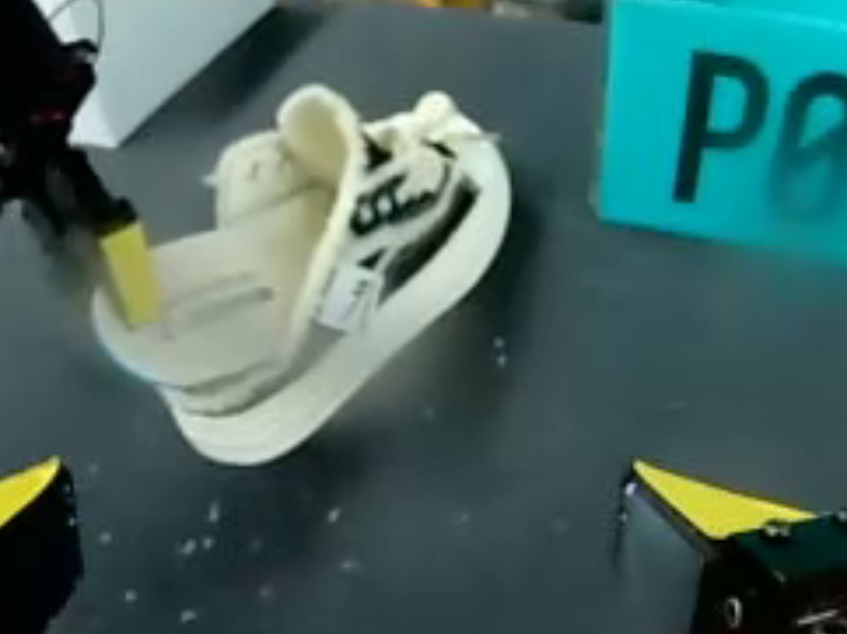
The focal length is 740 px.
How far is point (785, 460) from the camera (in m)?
0.30
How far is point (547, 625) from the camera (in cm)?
26.8
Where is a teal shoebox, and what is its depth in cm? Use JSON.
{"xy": [845, 82], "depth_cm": 32.6}
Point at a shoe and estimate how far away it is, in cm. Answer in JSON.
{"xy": [355, 232], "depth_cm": 35.6}
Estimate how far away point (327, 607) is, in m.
0.29
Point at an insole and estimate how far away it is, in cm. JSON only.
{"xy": [229, 281], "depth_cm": 34.2}
